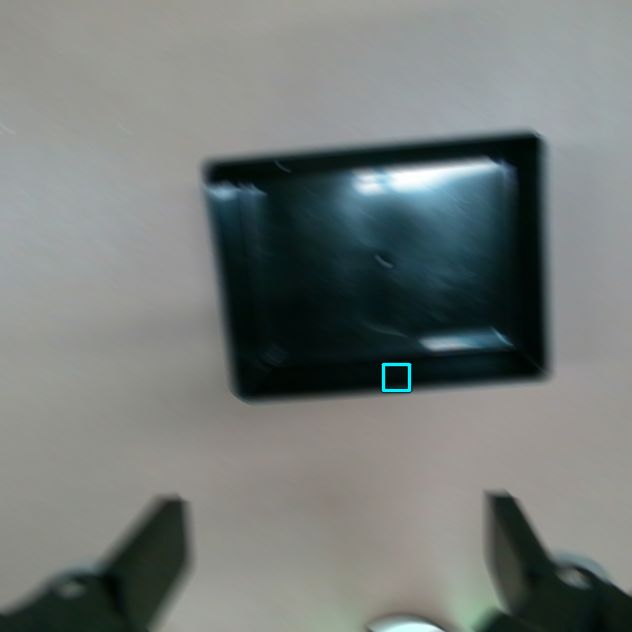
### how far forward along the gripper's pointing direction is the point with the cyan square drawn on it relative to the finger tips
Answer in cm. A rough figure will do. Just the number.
38

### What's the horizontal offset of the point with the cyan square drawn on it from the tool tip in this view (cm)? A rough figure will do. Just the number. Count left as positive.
-4

